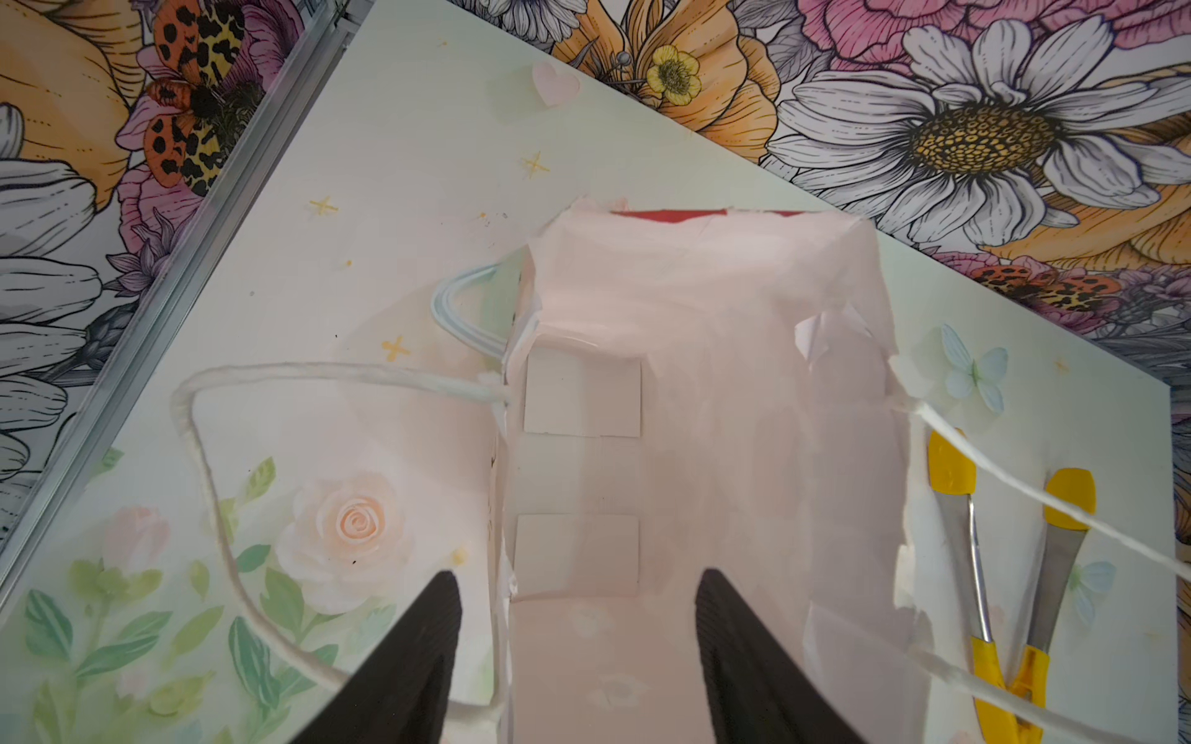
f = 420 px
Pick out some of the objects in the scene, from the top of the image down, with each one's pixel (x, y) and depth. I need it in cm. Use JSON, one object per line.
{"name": "yellow spatula", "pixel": [952, 475], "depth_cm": 44.5}
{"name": "yellow spatula", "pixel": [1064, 535], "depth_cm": 47.9}

